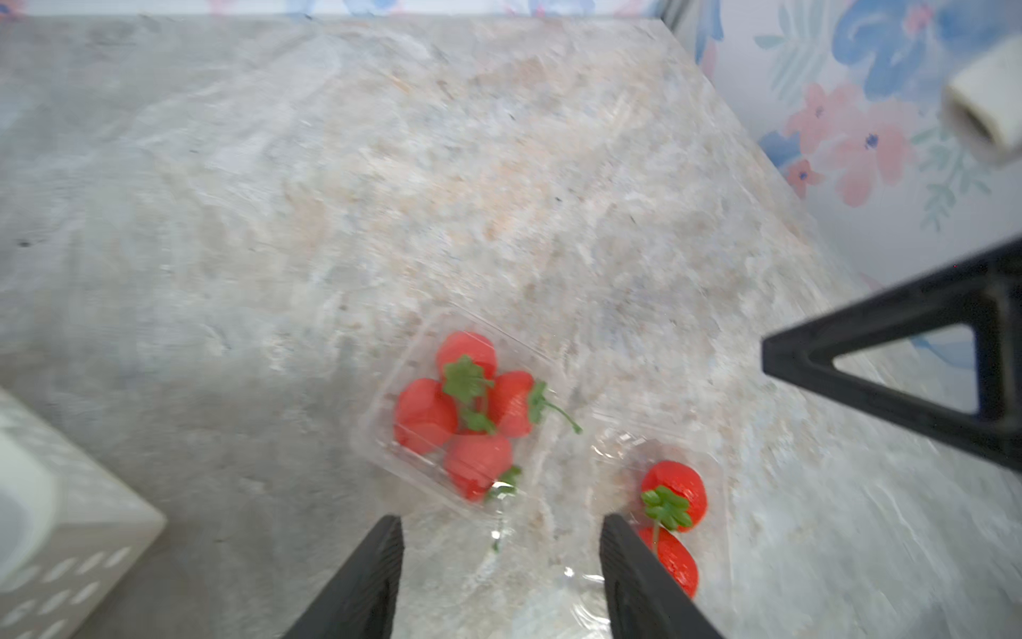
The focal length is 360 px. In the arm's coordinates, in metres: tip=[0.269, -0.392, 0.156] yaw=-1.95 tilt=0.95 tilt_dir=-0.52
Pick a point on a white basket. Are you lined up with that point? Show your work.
White basket: pixel (80, 526)
Spot straight below the gripper: (456, 522)
Gap right in the image ≈ -0.151 m
Gap up in the image ≈ 0.000 m
Image right, in the arm's axes = (cos(yaw), sin(yaw)) = (cos(-1.95), sin(-1.95)) = (-0.370, -0.929)
Image up, in the arm's axes = (-sin(yaw), cos(yaw)) = (0.929, -0.370)
Move = gap right × image right + gap up × image up = -0.151 × (-0.370, -0.929) + 0.000 × (0.929, -0.370) = (0.056, 0.140) m
New position = tip + move = (0.269, -0.392) + (0.056, 0.140) = (0.325, -0.252) m
Distance to move = √(0.056² + 0.140²) = 0.151 m
Lined up (within 0.02 m)? 0.151 ≥ 0.02, so no
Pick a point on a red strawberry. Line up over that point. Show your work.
Red strawberry: pixel (423, 411)
Spot straight below the gripper: (456, 522)
Gap right in the image ≈ -0.025 m
Gap up in the image ≈ 0.055 m
Image right, in the arm's axes = (cos(yaw), sin(yaw)) = (cos(-1.95), sin(-1.95)) = (-0.370, -0.929)
Image up, in the arm's axes = (-sin(yaw), cos(yaw)) = (0.929, -0.370)
Move = gap right × image right + gap up × image up = -0.025 × (-0.370, -0.929) + 0.055 × (0.929, -0.370) = (0.060, 0.003) m
New position = tip + move = (0.269, -0.392) + (0.060, 0.003) = (0.329, -0.389) m
Distance to move = √(0.060² + 0.003²) = 0.060 m
Lined up before moving (within 0.02 m)? 0.060 ≥ 0.02, so no
